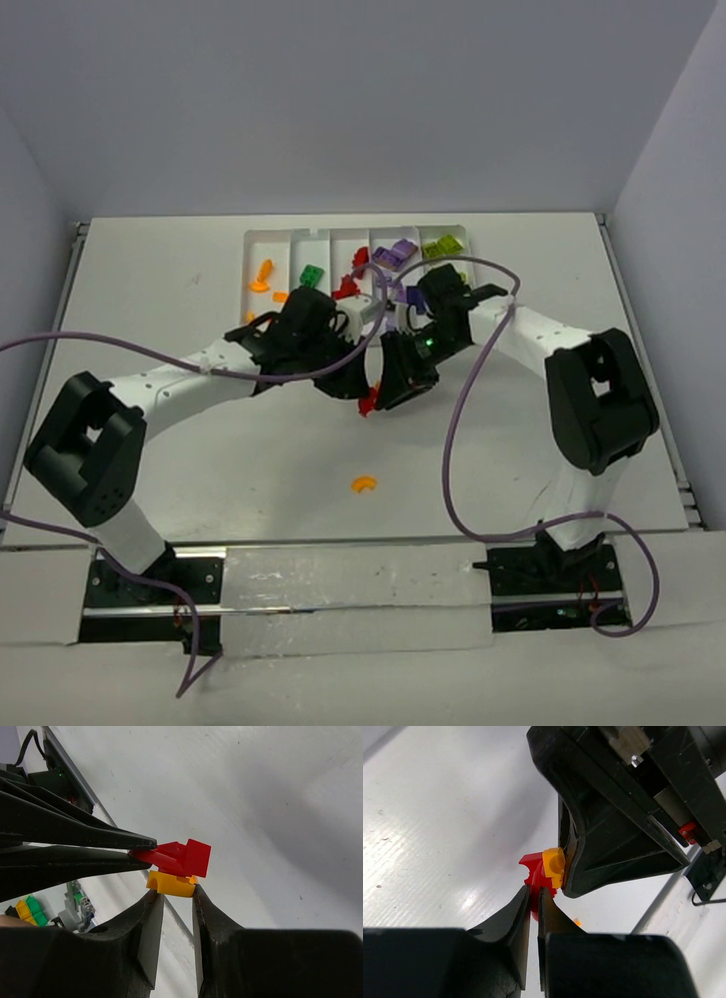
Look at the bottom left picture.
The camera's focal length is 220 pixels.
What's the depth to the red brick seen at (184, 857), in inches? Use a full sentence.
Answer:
From where the picture was taken, the red brick seen at (184, 857) is about 4.9 inches away.
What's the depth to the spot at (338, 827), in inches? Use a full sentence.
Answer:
From where the picture was taken, the spot at (338, 827) is about 5.4 inches away.
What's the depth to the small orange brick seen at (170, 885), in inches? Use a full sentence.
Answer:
From where the picture was taken, the small orange brick seen at (170, 885) is about 4.6 inches away.
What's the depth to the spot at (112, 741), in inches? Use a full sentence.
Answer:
From where the picture was taken, the spot at (112, 741) is about 11.3 inches away.
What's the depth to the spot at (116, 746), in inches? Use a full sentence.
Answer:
From where the picture was taken, the spot at (116, 746) is about 11.2 inches away.
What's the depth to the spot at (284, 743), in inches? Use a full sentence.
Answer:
From where the picture was taken, the spot at (284, 743) is about 5.5 inches away.
